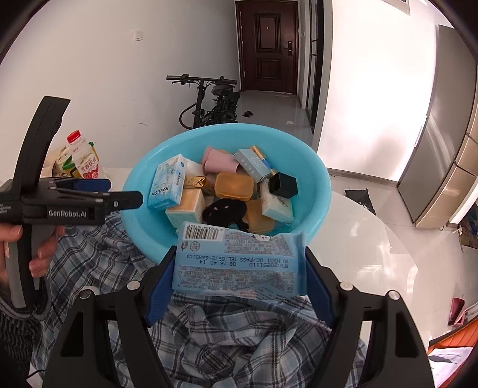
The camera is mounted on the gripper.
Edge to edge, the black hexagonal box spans 5.2 centimetres.
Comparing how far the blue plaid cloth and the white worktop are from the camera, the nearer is the blue plaid cloth.
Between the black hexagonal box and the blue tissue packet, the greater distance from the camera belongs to the black hexagonal box.
